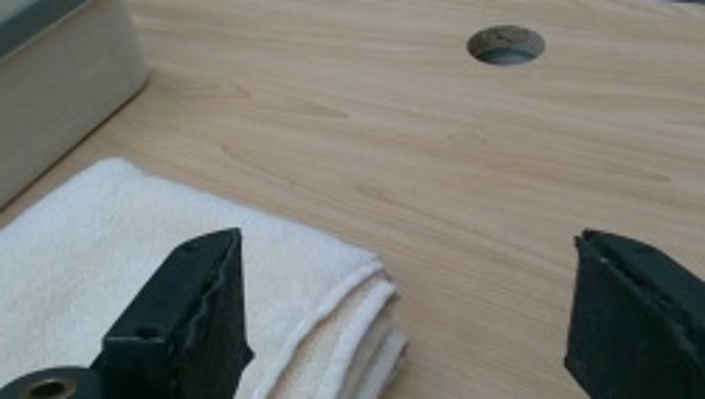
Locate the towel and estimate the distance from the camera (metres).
<40, 332>, 0.21 m
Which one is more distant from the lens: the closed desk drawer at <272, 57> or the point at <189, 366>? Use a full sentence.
I can't find the closed desk drawer in this picture.
